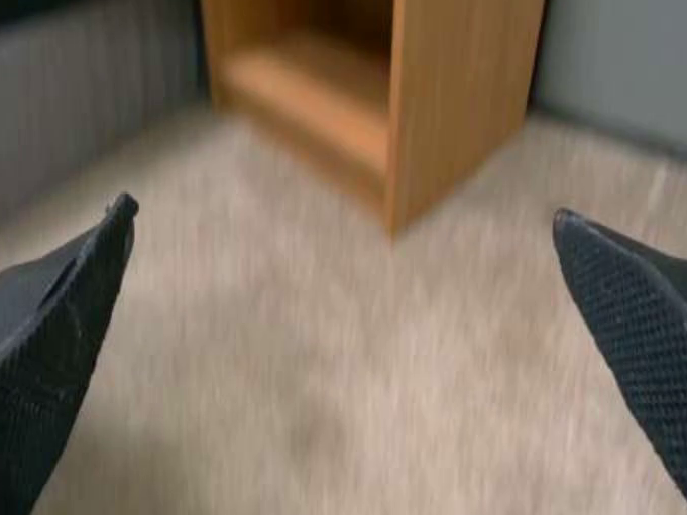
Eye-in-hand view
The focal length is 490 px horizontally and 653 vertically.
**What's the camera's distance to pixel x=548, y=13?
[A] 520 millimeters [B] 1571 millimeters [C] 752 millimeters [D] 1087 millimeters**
C

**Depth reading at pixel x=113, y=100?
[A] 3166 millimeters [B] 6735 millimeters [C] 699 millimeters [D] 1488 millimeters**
C

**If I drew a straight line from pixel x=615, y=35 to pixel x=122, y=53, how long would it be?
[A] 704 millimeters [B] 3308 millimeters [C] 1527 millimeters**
A

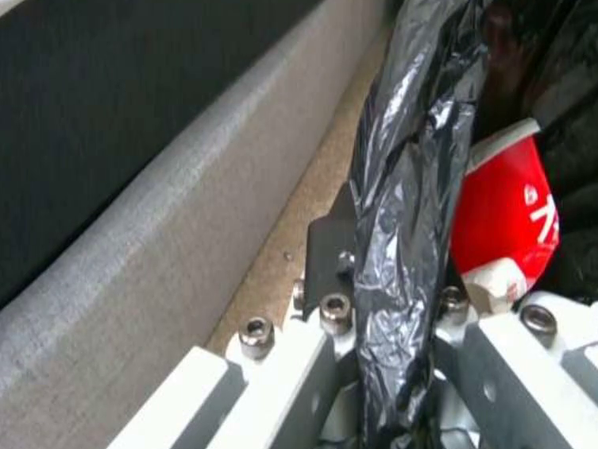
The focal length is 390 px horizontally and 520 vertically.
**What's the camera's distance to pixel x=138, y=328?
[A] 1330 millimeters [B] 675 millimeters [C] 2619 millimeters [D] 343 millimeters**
D

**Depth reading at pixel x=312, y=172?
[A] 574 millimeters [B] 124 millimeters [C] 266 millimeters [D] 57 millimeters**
A

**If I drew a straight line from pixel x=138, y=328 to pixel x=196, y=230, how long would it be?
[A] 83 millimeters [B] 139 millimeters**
A

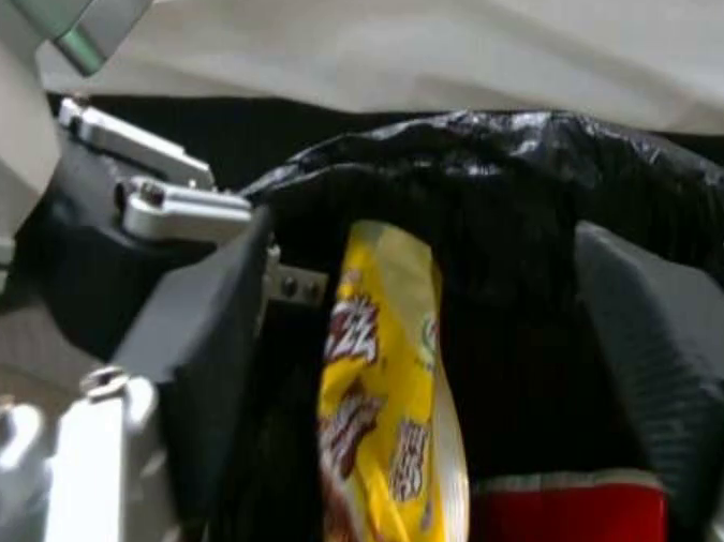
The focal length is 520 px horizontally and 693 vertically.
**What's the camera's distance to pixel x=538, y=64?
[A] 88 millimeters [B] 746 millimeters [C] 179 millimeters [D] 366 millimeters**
D

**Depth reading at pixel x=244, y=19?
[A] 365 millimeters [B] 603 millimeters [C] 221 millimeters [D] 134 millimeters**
A

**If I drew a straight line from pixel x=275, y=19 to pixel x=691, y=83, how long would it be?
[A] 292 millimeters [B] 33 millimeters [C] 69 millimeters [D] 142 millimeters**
A

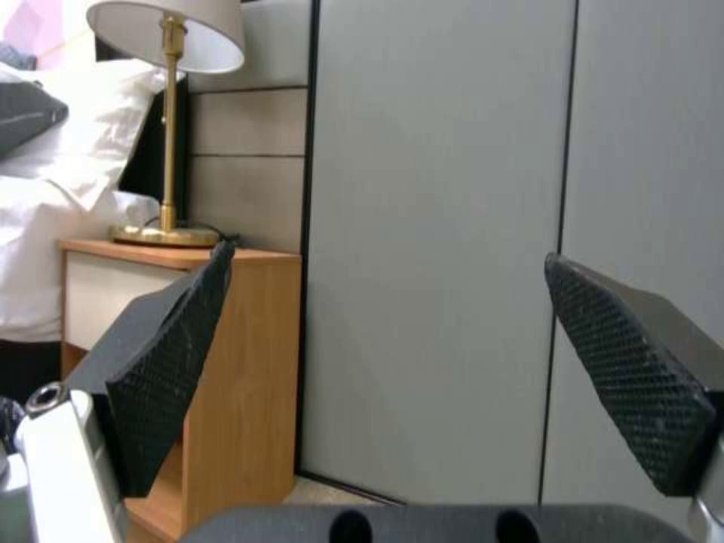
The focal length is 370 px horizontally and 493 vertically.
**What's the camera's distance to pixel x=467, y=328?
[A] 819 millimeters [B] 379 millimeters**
A

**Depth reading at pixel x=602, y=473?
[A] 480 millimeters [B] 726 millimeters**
B

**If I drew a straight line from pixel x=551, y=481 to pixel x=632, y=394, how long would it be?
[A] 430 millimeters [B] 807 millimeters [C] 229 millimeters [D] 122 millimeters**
B

